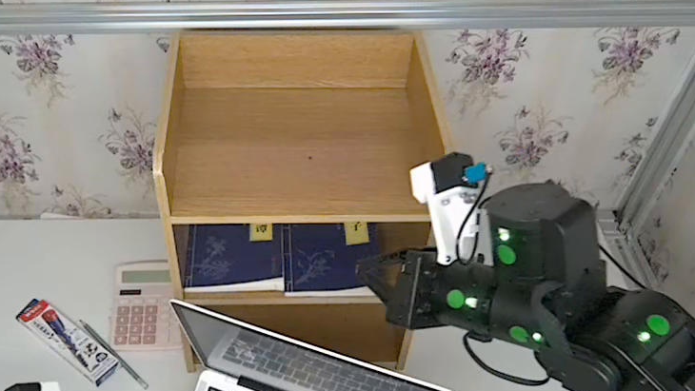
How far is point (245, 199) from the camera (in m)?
0.801
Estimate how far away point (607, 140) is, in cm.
116.5
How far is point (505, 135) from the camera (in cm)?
116.6
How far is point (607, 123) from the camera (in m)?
1.137
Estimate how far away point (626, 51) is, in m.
1.051
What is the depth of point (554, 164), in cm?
119.9
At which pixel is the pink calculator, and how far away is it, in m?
(147, 315), 1.069 m
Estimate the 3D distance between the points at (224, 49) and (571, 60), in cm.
54.2
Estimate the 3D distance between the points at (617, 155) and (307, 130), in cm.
62.6
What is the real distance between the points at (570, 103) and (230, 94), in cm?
56.6
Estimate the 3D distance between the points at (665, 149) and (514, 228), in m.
0.840
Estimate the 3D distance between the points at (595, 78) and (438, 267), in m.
0.693
